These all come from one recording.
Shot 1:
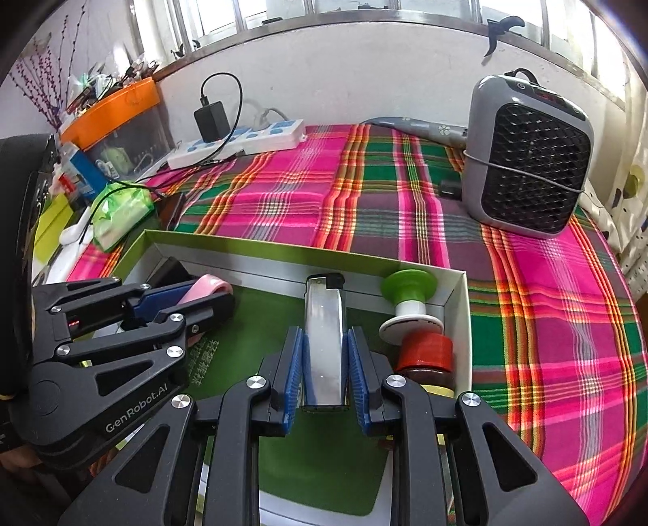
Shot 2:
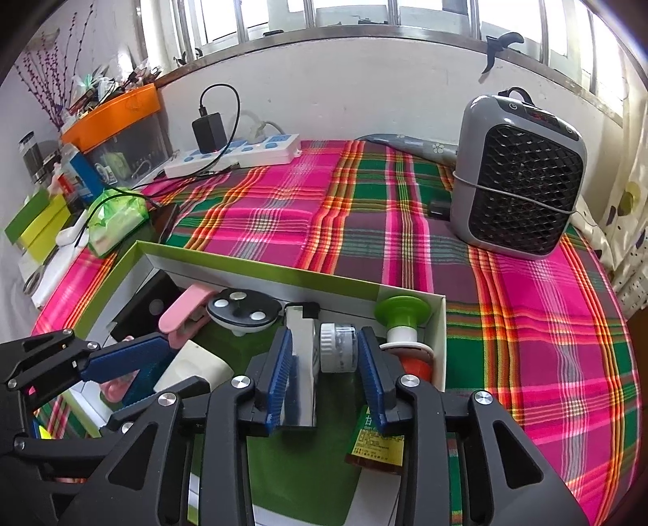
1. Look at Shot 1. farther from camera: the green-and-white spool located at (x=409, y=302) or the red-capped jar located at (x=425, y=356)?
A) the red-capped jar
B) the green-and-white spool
B
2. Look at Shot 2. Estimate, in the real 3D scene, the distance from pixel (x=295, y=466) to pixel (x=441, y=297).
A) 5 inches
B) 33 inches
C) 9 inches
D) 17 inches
A
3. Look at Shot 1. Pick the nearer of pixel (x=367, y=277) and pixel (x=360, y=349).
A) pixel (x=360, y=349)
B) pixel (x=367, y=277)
A
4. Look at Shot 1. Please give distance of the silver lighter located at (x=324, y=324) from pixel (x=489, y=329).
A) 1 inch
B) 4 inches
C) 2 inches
B
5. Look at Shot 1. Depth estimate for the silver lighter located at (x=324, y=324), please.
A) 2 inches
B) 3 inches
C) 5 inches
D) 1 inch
C
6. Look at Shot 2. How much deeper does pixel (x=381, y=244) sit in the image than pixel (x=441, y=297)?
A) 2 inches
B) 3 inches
B
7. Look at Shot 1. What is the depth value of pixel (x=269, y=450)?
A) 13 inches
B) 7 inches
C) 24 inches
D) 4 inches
D
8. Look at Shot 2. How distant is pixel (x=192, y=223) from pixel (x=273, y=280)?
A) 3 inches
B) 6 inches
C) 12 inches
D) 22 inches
B
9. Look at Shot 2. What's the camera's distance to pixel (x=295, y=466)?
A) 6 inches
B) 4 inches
B
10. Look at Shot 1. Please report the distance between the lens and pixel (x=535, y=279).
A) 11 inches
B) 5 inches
B
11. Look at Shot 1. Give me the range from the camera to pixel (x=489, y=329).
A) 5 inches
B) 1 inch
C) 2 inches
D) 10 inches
A
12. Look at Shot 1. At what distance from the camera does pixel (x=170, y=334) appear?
4 inches
